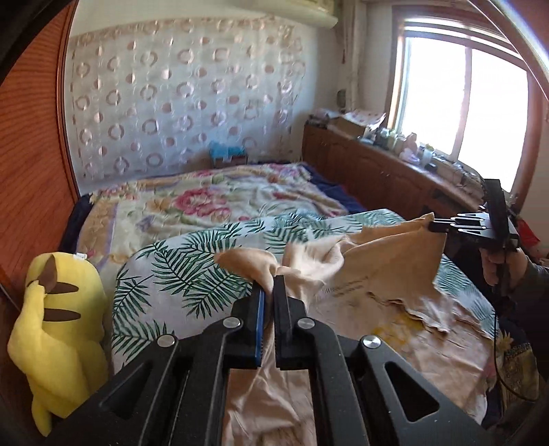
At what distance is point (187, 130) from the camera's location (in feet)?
5.464

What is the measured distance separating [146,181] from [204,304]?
1.139 metres

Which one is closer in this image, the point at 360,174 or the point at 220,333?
the point at 220,333

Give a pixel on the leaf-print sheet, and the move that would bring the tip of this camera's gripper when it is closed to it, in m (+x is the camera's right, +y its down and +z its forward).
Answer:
[178, 270], offset (-0.146, 0.030, 0.186)

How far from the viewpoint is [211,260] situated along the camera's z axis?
13.59 inches

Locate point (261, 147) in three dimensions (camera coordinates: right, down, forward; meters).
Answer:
(-0.079, -0.857, 2.066)

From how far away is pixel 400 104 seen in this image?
59.12 inches

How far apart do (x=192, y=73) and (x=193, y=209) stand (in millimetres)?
1366

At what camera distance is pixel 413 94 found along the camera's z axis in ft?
4.488

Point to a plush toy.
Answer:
[58, 329]

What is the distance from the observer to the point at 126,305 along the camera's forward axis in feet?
0.809

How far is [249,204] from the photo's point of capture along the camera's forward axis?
3.359ft

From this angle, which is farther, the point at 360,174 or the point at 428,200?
the point at 360,174

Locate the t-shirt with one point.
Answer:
(387, 284)

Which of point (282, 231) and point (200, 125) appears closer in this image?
point (282, 231)

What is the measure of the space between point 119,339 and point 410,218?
5.487 feet

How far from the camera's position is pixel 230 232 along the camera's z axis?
1.346 feet

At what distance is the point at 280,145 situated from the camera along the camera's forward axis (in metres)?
2.149

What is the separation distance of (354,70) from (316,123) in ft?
2.555

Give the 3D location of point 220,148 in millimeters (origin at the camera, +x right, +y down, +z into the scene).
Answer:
(-454, -763, 1837)
